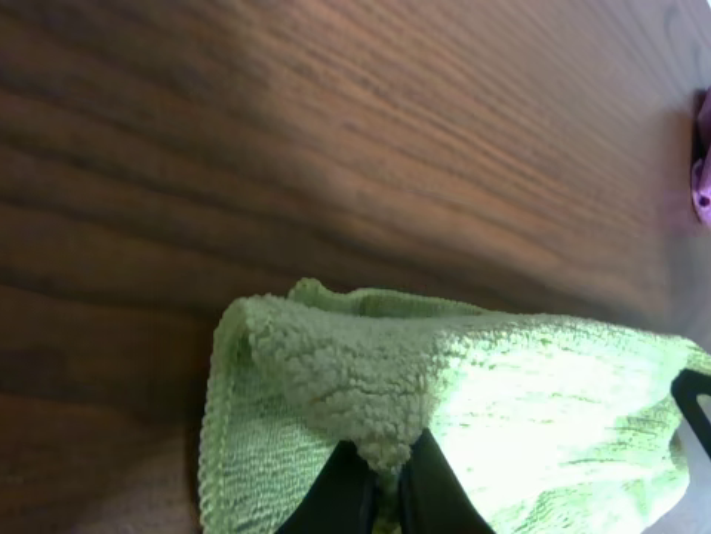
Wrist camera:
1. What is the Euclidean distance between point (336, 460) and point (70, 230), in millimeters? Format: JSON
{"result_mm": 68}
2. I'd like to know which is nearer the camera: point (336, 460) or point (274, 481). Format: JSON
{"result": "point (336, 460)"}
3. Estimate the distance between the camera and point (57, 242). (in millimeters) Format: JSON
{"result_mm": 94}
4. How far is point (633, 67) from point (57, 242), in millimeters? Format: JSON
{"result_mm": 356}
5. From the camera, how far is point (70, 230), in millimeters? Format: JSON
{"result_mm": 96}
